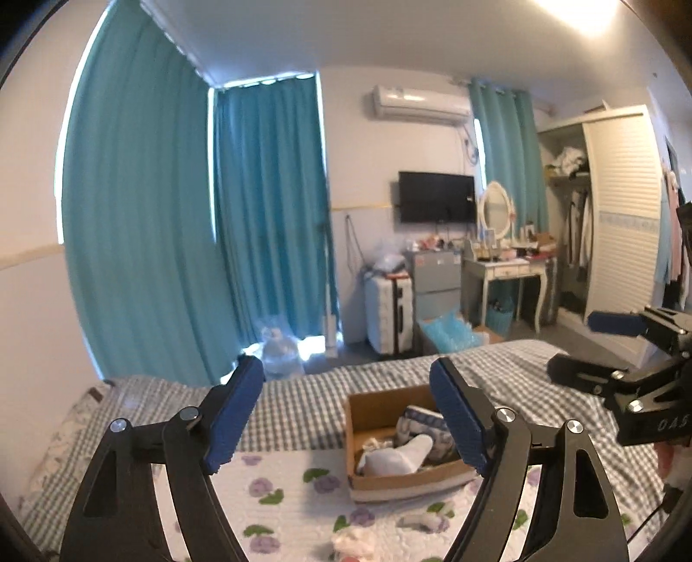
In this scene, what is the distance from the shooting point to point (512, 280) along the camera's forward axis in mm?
2233

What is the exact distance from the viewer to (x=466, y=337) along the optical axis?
5.015 ft

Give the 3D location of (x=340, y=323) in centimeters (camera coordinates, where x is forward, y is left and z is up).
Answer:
(230.8, 2.3, -27.9)

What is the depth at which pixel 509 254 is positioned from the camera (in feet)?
6.434

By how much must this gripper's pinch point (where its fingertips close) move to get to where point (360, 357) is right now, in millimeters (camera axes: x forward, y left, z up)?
(1959, -141, -499)

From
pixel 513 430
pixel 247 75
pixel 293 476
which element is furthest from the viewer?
pixel 247 75

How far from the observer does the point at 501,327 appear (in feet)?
6.305

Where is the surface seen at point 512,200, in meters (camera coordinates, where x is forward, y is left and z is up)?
(2.070, -1.616, 0.864)

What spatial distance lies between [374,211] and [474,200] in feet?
3.044

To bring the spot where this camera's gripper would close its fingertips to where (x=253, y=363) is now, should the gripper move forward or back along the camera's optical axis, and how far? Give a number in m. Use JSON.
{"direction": "back", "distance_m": 0.025}

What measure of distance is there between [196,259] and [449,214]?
1.996 metres

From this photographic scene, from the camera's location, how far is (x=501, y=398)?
1.719 ft

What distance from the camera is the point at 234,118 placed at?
1.806 metres

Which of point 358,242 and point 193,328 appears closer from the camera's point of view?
point 193,328

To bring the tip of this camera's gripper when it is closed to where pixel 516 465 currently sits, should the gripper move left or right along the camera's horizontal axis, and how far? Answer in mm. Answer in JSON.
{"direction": "right", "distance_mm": 47}

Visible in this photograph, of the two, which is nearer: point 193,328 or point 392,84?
point 193,328

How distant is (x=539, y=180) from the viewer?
2.046 metres

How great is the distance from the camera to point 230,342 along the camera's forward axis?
1.994m

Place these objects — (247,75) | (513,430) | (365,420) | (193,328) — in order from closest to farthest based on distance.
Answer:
(513,430) < (365,420) < (193,328) < (247,75)

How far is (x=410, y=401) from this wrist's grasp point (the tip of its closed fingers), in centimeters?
41.6

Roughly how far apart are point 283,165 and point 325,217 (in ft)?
1.851

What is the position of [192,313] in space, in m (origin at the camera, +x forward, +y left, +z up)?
(1.453, 0.928, -0.139)

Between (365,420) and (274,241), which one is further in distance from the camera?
(274,241)

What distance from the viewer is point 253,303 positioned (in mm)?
2204

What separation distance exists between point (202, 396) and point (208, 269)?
1342 millimetres

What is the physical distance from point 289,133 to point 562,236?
2.946 metres

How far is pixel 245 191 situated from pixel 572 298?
3.485 metres
